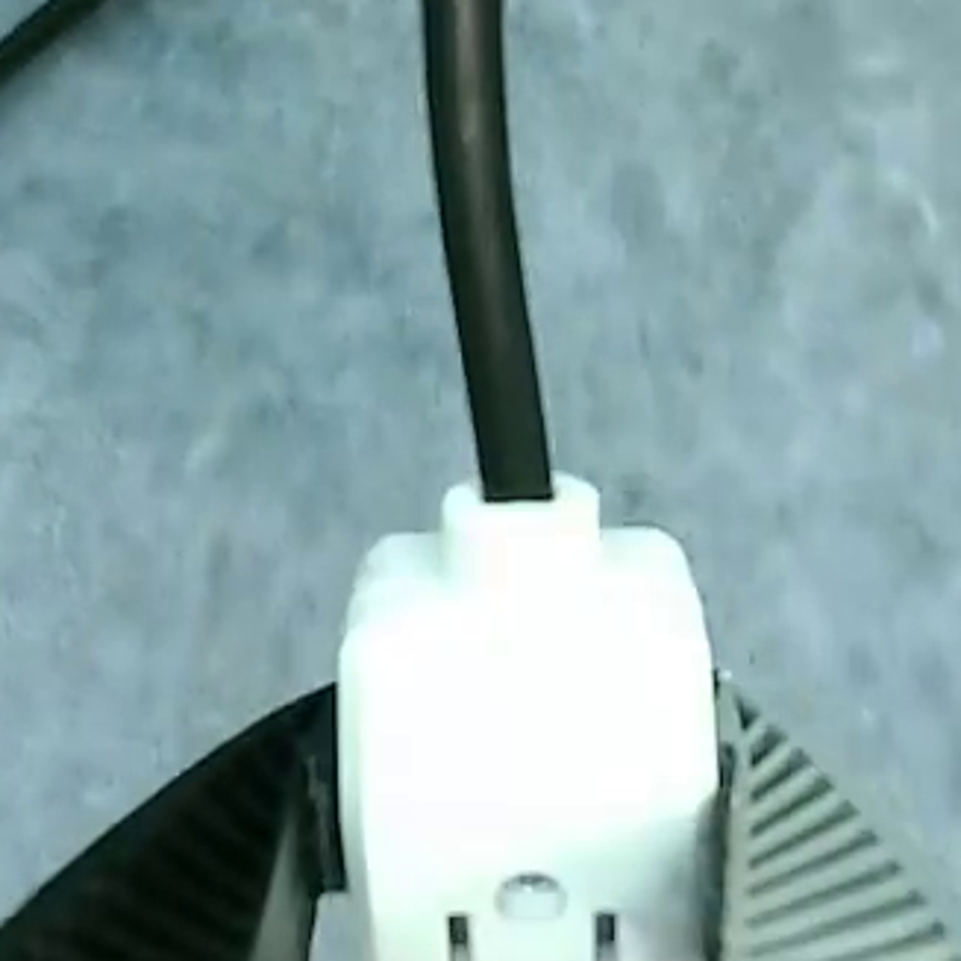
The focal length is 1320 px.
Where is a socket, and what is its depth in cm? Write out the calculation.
Pixel: (521, 821)
Edges: (342, 789), (715, 789)
Apparent span = 715 - 342 = 373 px
Physical span ≈ 3.1 cm
Depth = focal length × physical span / apparent span = 1320 × 3.1 / 373 = 11.0 cm
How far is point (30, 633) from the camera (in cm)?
18.5
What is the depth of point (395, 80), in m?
0.149
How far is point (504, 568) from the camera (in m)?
0.108
